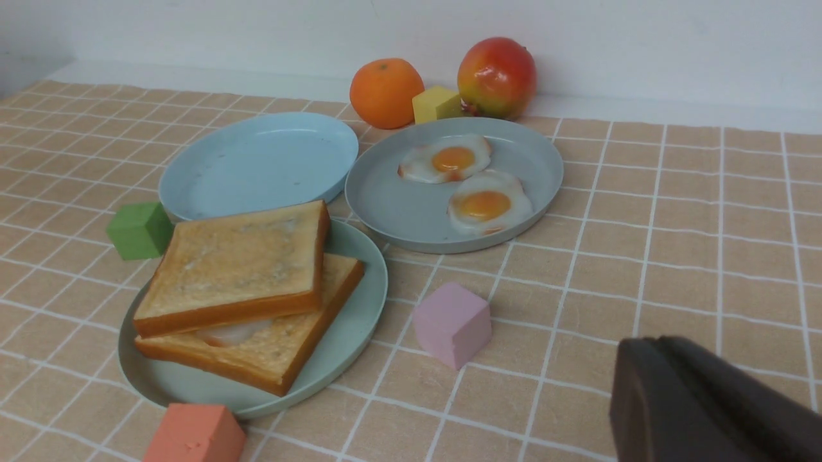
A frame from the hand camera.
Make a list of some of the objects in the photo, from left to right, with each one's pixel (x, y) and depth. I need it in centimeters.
1. green block: [143, 230]; 46.8 cm
2. green plate: [162, 383]; 38.1 cm
3. fried egg: [232, 335]; 37.8 cm
4. toasted bread slice: [267, 264]; 38.8 cm
5. light blue plate: [270, 161]; 57.4 cm
6. toasted bread slice: [273, 357]; 36.8 cm
7. orange fruit: [382, 92]; 56.9 cm
8. gray plate: [409, 215]; 48.2 cm
9. yellow block: [437, 102]; 56.2 cm
10. pink block: [453, 324]; 34.6 cm
11. fried egg: [453, 158]; 52.5 cm
12. fried egg: [490, 201]; 47.2 cm
13. red mango: [497, 78]; 54.1 cm

